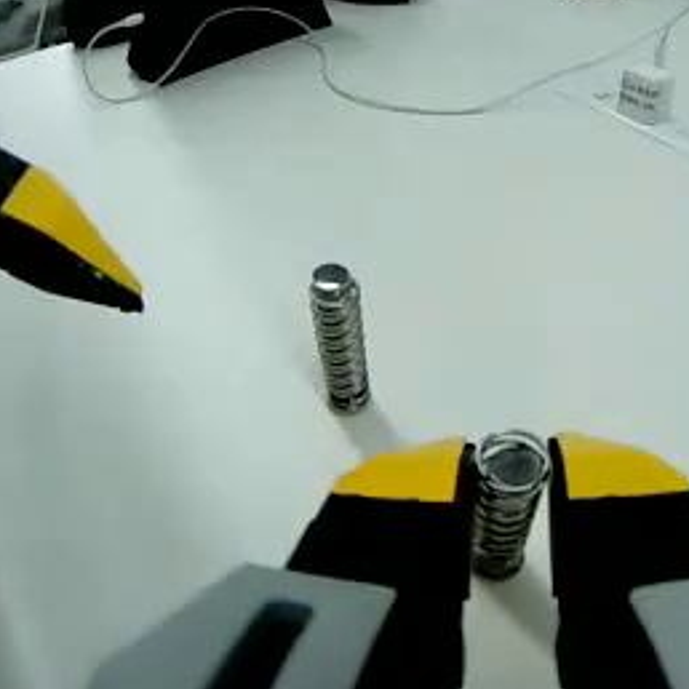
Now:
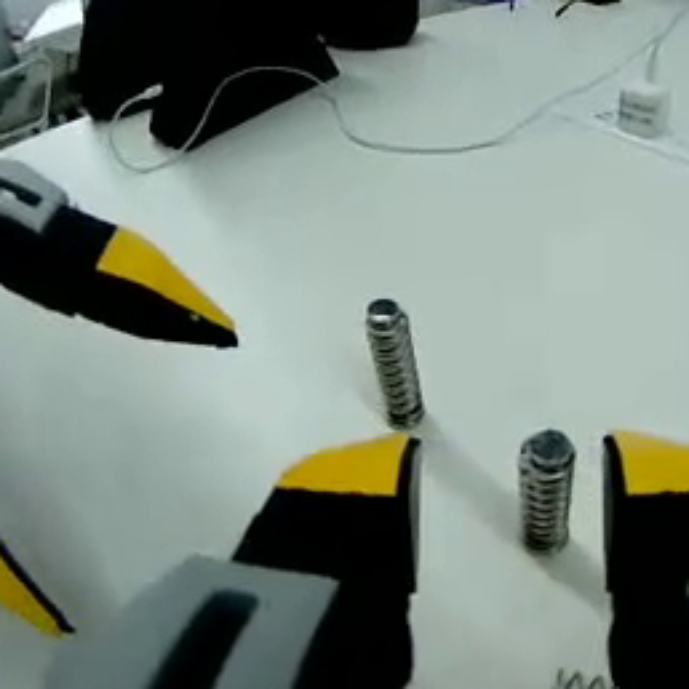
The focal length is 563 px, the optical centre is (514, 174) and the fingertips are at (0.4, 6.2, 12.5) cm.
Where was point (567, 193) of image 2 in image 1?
[556, 171]
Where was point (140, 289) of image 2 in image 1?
[43, 238]
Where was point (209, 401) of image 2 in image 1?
[131, 370]
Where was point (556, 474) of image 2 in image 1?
[522, 498]
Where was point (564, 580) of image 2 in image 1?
[511, 612]
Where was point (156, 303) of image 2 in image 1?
[59, 254]
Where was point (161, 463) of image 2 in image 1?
[74, 432]
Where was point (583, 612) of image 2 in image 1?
[526, 651]
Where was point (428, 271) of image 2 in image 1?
[393, 238]
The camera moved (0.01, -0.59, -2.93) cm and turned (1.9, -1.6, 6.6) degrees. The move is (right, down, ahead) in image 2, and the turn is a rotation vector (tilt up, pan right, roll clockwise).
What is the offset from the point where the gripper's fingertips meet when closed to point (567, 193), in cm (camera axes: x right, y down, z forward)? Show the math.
Match in image 1: (556, 171)
Lens distortion: small
Without the rotation = (556, 171) rotated by (-1.9, 1.6, -6.6) degrees = (572, 184)
Disparity in y = 184 − 193 = -9 px, too small to triangulate
Depth by eye ≈ 37.3 cm
Right of the camera = (x − centre x) × depth ÷ focal length = (567 − 514) × 37.3 ÷ 563 = 3.5 cm
Down from the camera = (y − centre y) × depth ÷ focal length = (193 − 174) × 37.3 ÷ 563 = 1.3 cm
Offset = (right, down, depth) − fingertips = (3.5, 1.3, 37.3) − (0.4, 6.2, 12.5) = (3.1, -4.9, 24.8) cm
Is that point where the fingertips would close? no
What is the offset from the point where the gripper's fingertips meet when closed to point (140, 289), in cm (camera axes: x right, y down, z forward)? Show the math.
Match in image 1: (43, 238)
Lens distortion: too large to triangulate
Depth by eye ≈ 13.1 cm
Right of the camera ≈ -10.6 cm
Down from the camera ≈ 3.3 cm
Offset = (right, down, depth) − fingertips = (-10.6, 3.3, 13.1) − (0.4, 6.2, 12.5) = (-11.0, -2.9, 0.6) cm
Is that point where the fingertips would close? no
